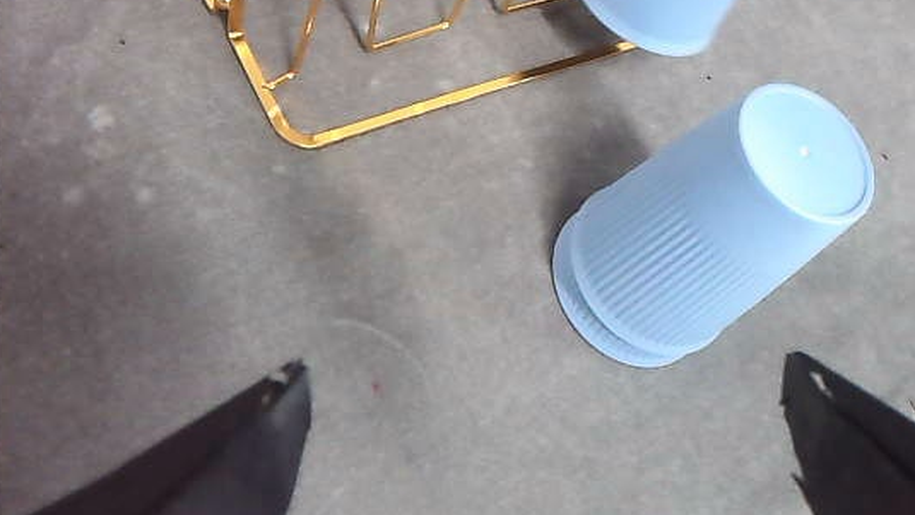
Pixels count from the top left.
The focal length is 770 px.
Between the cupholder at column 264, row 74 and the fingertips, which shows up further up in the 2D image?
the cupholder at column 264, row 74
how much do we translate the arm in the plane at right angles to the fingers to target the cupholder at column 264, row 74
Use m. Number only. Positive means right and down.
-0.125, -0.001
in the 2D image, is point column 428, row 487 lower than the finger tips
yes
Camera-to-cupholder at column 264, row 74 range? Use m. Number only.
0.339
